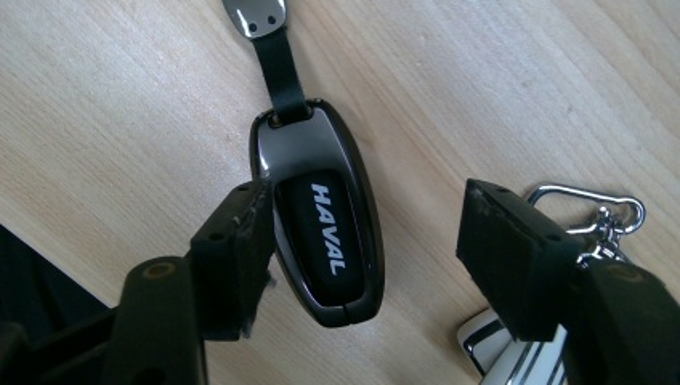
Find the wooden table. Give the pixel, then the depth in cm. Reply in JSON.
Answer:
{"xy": [121, 97], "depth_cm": 12.9}

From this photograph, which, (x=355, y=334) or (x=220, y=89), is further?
(x=355, y=334)

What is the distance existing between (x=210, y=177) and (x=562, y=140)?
137mm

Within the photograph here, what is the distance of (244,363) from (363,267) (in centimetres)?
8.2

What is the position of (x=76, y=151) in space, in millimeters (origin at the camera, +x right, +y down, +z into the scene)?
(-102, -16, 135)

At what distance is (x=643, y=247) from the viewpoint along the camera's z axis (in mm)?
145

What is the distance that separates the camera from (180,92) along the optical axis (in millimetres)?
129

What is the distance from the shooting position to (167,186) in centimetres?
13.8

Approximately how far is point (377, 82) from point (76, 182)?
0.12 meters

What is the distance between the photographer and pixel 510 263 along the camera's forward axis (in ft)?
0.26

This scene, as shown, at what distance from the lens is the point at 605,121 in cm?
13.1

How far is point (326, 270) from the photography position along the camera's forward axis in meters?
0.13

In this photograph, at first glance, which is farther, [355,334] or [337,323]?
[355,334]

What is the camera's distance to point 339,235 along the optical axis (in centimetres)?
12.3

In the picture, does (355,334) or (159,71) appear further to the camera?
(355,334)

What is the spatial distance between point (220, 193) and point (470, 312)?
0.12 meters

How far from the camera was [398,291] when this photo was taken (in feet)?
0.49

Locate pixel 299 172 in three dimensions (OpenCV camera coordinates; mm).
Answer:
(-13, -7, 117)
